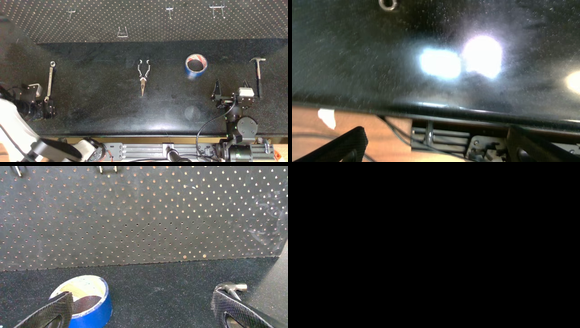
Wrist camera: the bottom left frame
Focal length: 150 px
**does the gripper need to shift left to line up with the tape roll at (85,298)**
Yes

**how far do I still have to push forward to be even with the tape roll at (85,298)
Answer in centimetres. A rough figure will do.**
13 cm

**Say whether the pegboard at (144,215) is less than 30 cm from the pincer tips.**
Yes

